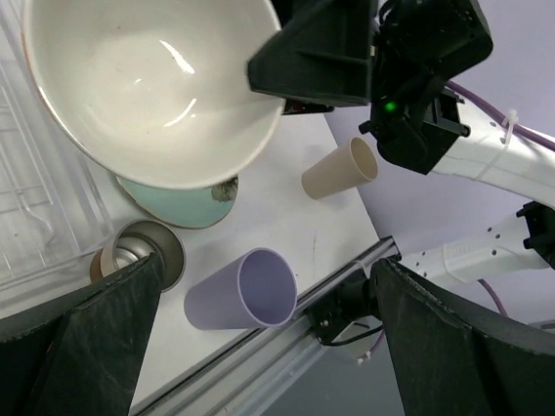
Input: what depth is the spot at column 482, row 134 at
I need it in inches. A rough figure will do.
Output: roughly 13 in
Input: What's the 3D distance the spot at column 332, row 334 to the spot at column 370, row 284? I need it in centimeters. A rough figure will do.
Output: roughly 10 cm
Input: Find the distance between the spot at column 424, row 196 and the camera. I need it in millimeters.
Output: roughly 853 mm
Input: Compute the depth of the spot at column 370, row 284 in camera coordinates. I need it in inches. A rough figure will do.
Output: roughly 25 in
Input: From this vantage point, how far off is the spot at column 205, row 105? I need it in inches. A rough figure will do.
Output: roughly 8 in
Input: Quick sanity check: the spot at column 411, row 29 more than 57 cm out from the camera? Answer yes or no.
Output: no
